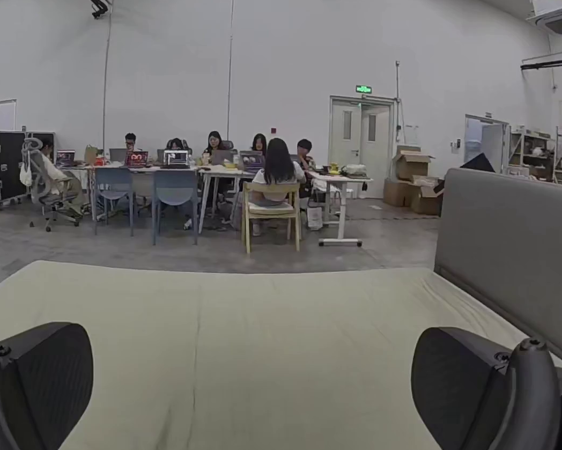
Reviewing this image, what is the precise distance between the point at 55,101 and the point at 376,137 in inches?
280.90

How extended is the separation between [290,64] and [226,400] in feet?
20.199

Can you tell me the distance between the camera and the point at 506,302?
958 millimetres

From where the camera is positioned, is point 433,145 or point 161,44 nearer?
point 161,44

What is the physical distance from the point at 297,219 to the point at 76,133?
518.5 cm

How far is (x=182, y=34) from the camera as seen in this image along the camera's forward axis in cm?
505.8

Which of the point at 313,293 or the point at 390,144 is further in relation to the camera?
the point at 390,144

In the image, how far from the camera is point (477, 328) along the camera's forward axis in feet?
3.001

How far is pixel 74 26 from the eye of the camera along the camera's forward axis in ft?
14.912

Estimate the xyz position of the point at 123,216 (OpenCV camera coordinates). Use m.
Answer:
(-2.333, -0.081, 4.149)

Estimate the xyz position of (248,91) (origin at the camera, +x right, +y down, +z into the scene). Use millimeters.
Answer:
(-630, -2618, 5602)

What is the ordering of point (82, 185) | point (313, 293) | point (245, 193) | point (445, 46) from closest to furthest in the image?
point (313, 293), point (245, 193), point (82, 185), point (445, 46)

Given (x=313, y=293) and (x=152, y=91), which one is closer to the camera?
(x=313, y=293)

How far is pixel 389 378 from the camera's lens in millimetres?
735

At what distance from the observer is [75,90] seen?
496.4 centimetres

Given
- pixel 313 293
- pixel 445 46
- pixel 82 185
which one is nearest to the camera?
pixel 313 293

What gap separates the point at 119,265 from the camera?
98.38 inches

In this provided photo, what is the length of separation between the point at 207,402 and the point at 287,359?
26.3cm

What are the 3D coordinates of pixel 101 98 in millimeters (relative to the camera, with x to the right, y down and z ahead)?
(-3655, -2514, 5121)

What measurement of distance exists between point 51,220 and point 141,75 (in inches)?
134.33

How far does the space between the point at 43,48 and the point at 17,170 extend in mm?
3099

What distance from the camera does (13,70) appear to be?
4489mm

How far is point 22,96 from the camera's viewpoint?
4723 millimetres
